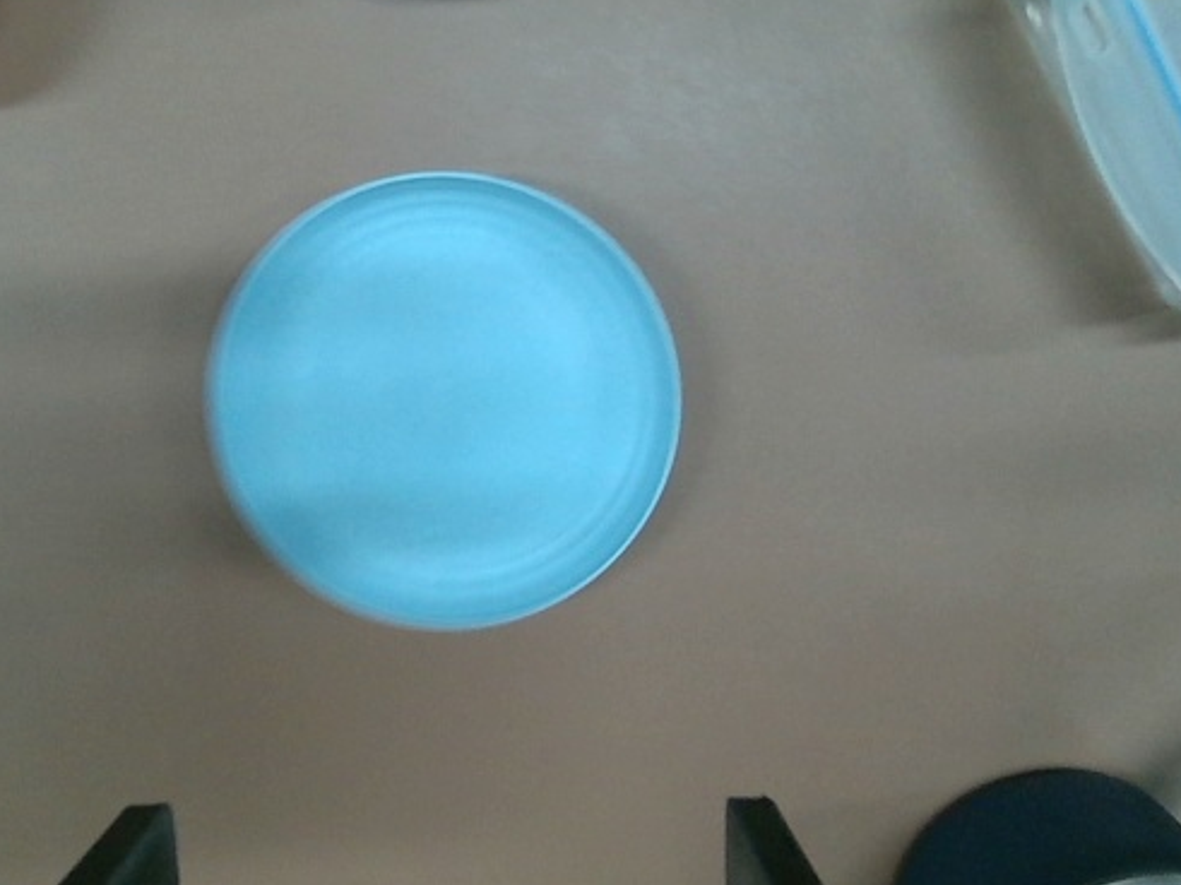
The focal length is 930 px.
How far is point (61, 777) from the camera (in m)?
0.474
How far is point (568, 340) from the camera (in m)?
0.409
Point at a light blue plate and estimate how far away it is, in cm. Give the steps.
Location: (443, 383)
Opposite edges: (208, 401), (679, 401)
Apparent size = 679 - 208 = 471 px
Physical size ~ 20.9 cm
Distance = focal length * physical size / apparent size = 930 * 20.9 / 471 = 41.3 cm
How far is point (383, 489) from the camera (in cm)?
42.8
